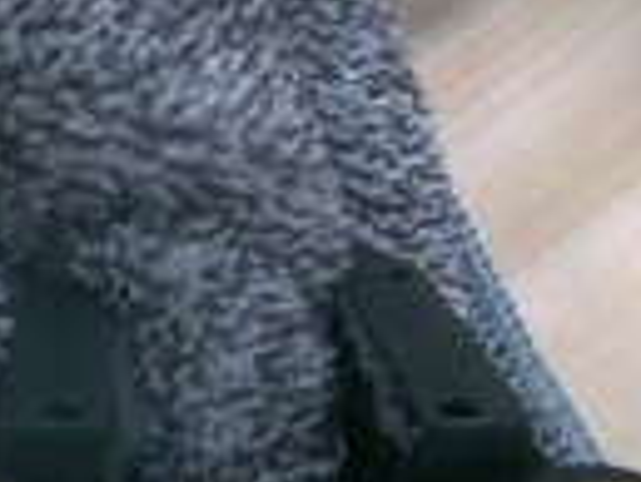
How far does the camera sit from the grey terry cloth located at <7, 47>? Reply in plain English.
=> I'd estimate 3.1 inches.
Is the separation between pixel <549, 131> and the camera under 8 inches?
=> yes
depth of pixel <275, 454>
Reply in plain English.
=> The depth is 3.3 inches.
